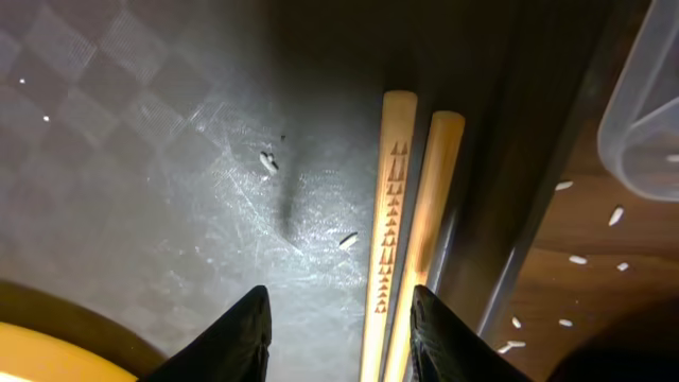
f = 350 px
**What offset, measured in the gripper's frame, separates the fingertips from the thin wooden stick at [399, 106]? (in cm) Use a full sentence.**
Measured from the fingertips in the gripper frame, the thin wooden stick at [399, 106] lies 1.5 cm right, 5.5 cm up and 1.0 cm forward.

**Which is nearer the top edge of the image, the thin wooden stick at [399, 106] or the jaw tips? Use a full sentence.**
The thin wooden stick at [399, 106] is closer to the top edge than the jaw tips.

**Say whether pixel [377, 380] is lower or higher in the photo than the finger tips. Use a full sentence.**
Pixel [377, 380] is lower in the photo.

